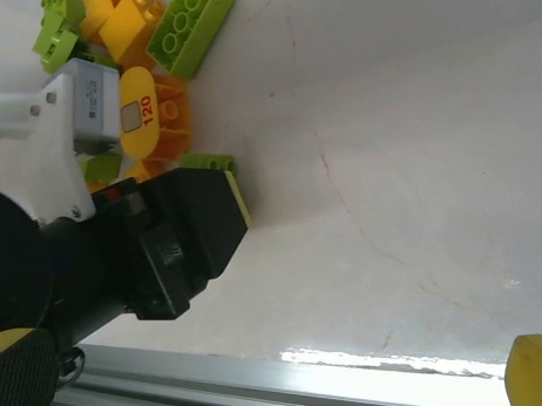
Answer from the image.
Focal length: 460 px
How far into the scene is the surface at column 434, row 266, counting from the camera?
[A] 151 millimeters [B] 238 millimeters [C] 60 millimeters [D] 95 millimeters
B
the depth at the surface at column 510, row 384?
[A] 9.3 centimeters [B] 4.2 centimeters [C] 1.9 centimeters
A
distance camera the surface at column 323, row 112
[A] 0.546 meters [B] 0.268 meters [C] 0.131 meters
B
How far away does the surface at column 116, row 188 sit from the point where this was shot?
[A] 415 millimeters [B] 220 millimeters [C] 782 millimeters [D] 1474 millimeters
B
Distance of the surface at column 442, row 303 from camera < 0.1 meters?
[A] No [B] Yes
A
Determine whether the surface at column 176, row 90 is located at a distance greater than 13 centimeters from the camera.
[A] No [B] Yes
B
